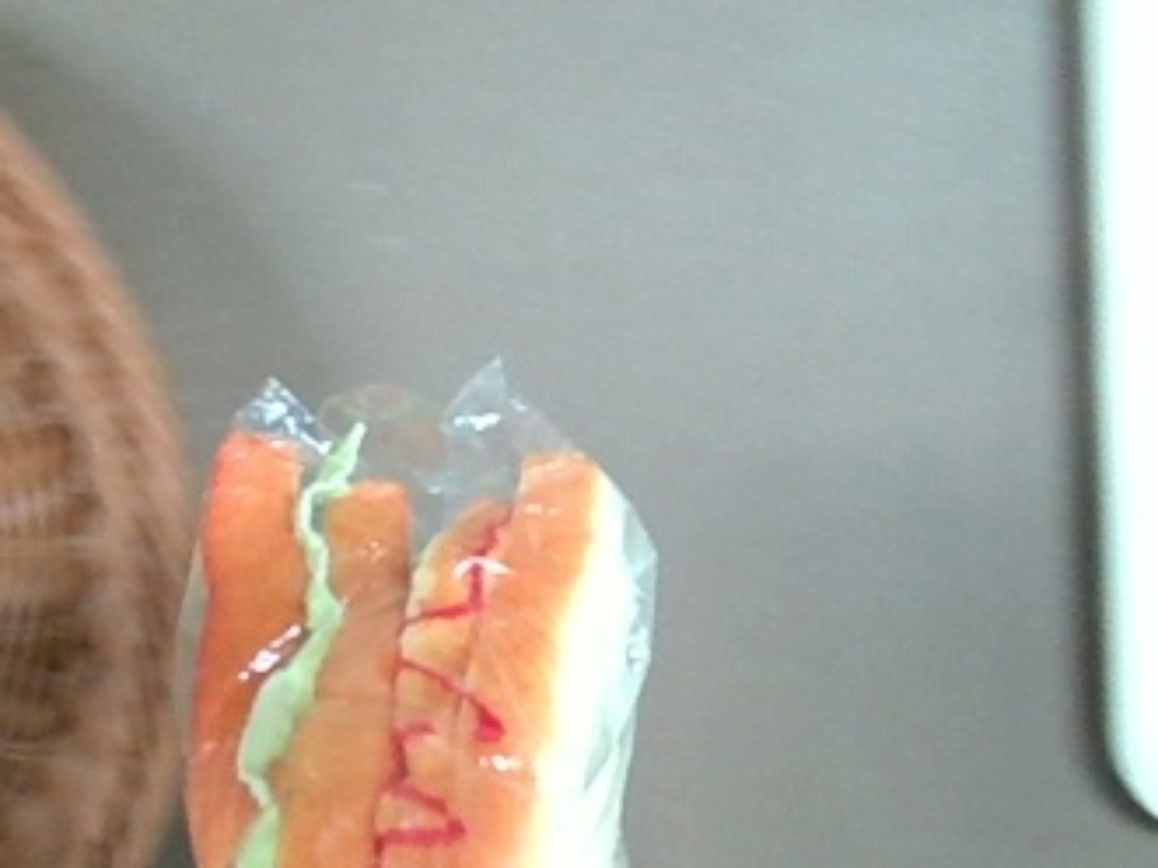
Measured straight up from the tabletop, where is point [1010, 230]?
~0.000 metres
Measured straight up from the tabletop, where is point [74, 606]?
~0.018 metres
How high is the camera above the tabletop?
~0.350 metres
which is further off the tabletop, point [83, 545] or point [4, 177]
Point [4, 177]
